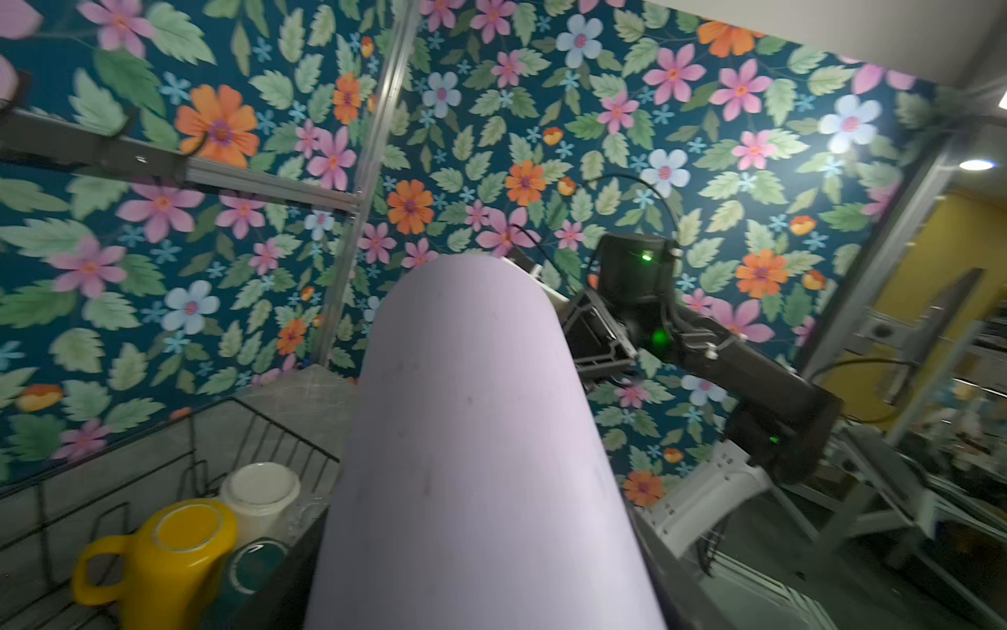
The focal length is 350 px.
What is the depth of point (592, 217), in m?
0.752
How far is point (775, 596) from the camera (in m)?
0.748
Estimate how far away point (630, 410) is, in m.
0.792
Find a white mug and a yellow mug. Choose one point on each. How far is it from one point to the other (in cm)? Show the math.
White mug: pixel (260, 489), depth ≈ 41.4 cm
Yellow mug: pixel (176, 552), depth ≈ 31.1 cm
Difference in the image plane ≈ 1.2 cm
Depth difference = 41.4 - 31.1 = 10.3 cm
Distance = √(difference in the image plane² + depth difference²) = √(1.2² + 10.3²) = 10.4 cm
